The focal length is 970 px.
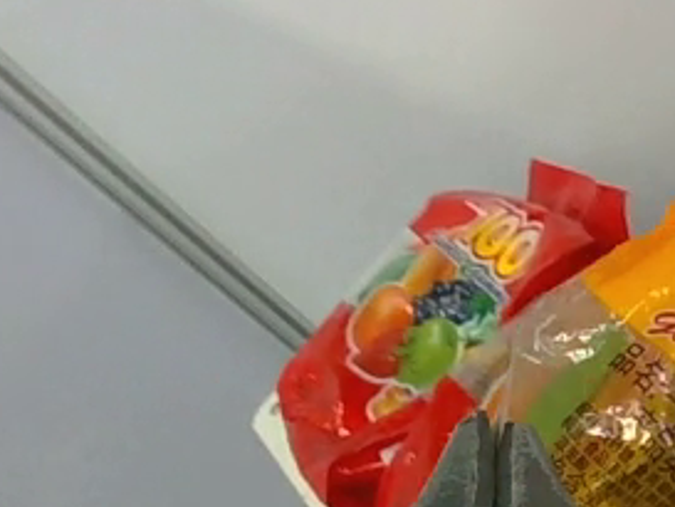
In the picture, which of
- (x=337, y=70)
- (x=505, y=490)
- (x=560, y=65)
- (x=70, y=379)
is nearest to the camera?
(x=505, y=490)

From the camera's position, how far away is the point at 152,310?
0.991 m

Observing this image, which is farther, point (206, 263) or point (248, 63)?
point (206, 263)

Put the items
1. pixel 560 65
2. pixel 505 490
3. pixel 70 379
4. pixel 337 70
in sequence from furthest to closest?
pixel 70 379 → pixel 337 70 → pixel 560 65 → pixel 505 490

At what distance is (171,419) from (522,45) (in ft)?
1.862

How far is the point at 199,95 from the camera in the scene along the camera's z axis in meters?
0.814

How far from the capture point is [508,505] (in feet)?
0.344

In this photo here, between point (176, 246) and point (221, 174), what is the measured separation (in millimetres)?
130

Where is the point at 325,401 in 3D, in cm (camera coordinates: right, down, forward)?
(-0.5, 6.8, 44.8)

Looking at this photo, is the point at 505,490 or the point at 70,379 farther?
the point at 70,379

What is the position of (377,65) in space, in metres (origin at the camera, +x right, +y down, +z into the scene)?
(0.029, -0.127, 0.668)

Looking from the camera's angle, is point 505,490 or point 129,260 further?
point 129,260

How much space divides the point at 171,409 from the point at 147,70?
0.344 meters

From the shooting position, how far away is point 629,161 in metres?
0.610

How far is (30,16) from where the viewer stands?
0.841 metres

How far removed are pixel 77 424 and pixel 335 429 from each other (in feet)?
1.857

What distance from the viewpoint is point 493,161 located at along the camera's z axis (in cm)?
68.4

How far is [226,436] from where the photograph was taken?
1.016 metres

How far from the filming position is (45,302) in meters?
0.937

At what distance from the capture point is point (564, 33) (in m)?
0.554

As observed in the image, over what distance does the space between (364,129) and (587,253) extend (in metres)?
0.376

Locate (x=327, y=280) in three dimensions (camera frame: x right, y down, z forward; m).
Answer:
(-0.007, 0.027, 0.962)

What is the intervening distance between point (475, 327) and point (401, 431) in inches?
2.22
